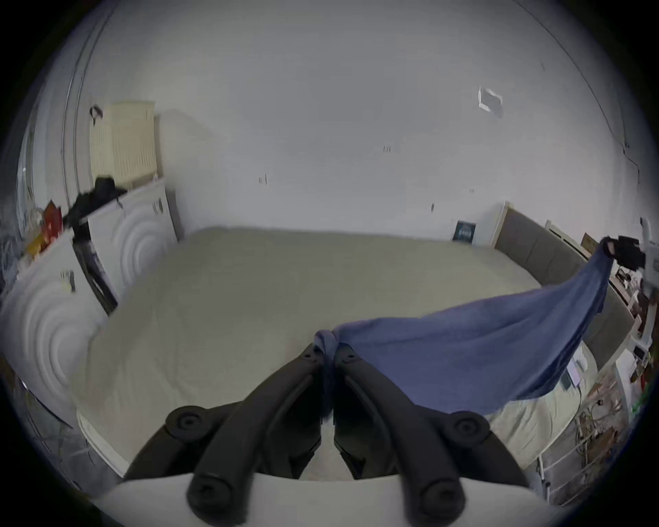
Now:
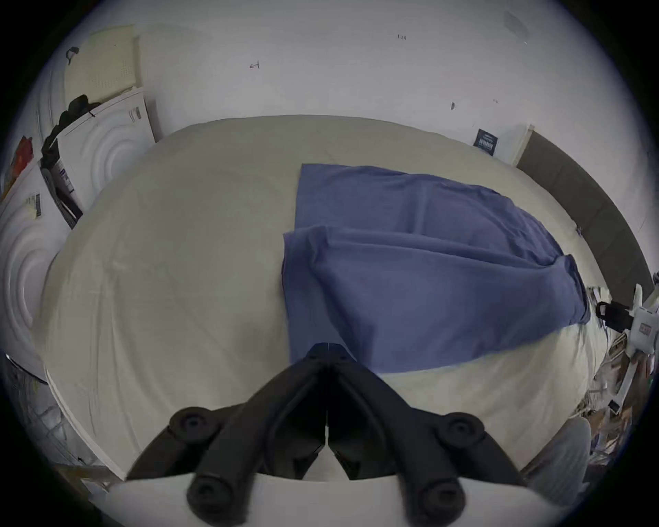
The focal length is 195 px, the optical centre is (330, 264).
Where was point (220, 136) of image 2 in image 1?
[239, 259]
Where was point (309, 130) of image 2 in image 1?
[310, 263]
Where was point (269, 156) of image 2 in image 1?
[283, 304]
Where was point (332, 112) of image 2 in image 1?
[329, 227]
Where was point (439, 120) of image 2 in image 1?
[422, 223]
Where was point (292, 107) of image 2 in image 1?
[296, 222]
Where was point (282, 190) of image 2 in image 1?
[296, 346]
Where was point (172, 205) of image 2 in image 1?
[219, 344]
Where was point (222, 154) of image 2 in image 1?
[246, 293]
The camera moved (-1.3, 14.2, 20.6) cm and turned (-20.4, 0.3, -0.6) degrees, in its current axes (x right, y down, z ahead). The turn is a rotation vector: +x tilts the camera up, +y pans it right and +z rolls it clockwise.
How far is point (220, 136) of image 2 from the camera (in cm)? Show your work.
In image 1: (239, 259)
Lens distortion: too large to triangulate
Estimated depth ≈ 48.6 cm
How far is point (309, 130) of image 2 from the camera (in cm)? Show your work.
In image 1: (310, 263)
Lens distortion: too large to triangulate
Estimated depth ≈ 50.3 cm
